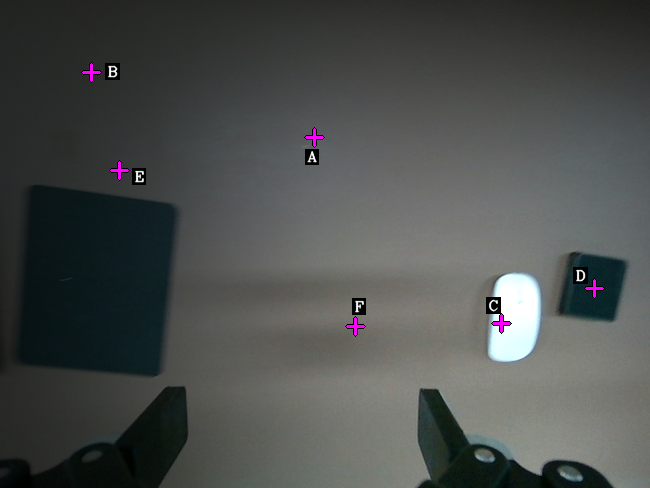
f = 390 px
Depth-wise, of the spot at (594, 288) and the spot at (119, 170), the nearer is the spot at (119, 170).
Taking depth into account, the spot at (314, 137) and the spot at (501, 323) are 32.2 centimetres apart.
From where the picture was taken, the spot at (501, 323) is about 48.8 centimetres away.
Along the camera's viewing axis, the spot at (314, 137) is 45.5 centimetres out.
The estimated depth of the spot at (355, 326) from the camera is 48.5 centimetres.
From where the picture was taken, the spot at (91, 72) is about 42.3 centimetres away.
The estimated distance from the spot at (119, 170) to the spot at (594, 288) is 59.9 centimetres.
